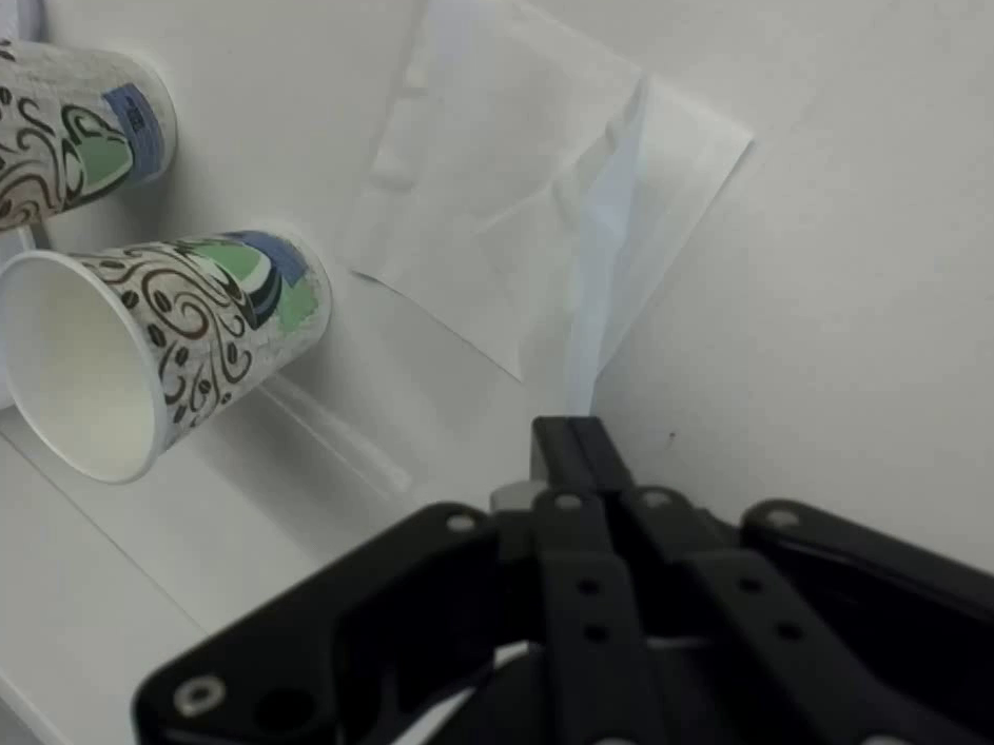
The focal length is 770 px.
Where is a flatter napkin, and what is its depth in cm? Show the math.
Position in the image: (542, 151)
Opposite edges: (439, 320), (602, 47)
Size in the image = sqrt((602 - 439)^2 + (320 - 47)^2) = 318 px
Actual size ≈ 12.4 cm
Depth = focal length * actual size / size in the image = 770 * 12.4 / 318 = 30.0 cm
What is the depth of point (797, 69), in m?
0.233
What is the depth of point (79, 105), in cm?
31.5
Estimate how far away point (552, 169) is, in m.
0.282
